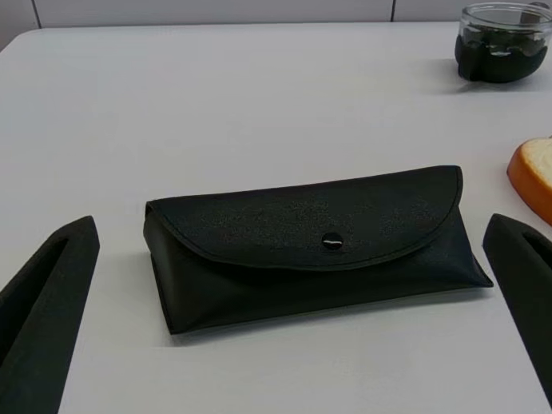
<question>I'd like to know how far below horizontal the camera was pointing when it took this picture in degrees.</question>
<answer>37</answer>
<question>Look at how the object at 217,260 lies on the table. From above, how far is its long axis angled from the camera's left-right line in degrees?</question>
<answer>11</answer>
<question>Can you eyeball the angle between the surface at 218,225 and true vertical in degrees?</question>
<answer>78</answer>
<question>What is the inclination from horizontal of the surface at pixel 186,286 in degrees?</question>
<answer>45</answer>
